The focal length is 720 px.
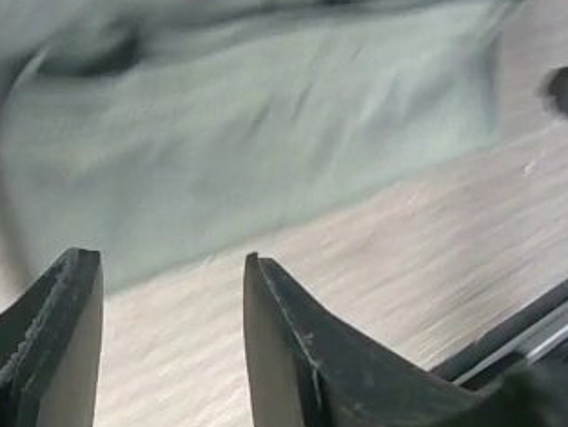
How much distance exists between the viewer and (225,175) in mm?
246

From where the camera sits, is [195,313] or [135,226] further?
[195,313]

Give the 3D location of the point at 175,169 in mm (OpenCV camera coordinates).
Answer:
(-35, -14, 228)

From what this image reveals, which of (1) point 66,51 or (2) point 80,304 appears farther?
(1) point 66,51

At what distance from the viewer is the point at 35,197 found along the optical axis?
0.192m

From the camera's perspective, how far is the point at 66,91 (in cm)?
18.3

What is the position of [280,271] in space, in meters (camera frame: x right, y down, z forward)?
(-0.001, 0.011, 0.132)

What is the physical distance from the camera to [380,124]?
30.4cm

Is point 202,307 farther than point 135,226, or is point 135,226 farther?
point 202,307

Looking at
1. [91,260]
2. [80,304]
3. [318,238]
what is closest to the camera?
[80,304]

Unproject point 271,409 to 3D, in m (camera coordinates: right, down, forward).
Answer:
(-0.002, 0.029, 0.107)

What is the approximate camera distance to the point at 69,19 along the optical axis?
18.0cm

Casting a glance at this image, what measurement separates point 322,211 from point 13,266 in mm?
134

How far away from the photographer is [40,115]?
180 mm

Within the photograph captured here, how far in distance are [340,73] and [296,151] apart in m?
0.033

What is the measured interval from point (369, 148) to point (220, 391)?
0.116 metres

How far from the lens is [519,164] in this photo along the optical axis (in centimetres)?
41.0

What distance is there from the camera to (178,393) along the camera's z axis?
0.261 m

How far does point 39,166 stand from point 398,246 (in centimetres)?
19.5

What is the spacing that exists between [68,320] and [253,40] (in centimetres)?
13.5

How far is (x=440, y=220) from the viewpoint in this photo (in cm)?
36.3

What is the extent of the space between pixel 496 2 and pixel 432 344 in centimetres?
17.9

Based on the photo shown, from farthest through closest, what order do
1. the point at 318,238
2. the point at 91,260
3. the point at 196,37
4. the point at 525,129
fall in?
the point at 525,129 → the point at 318,238 → the point at 196,37 → the point at 91,260
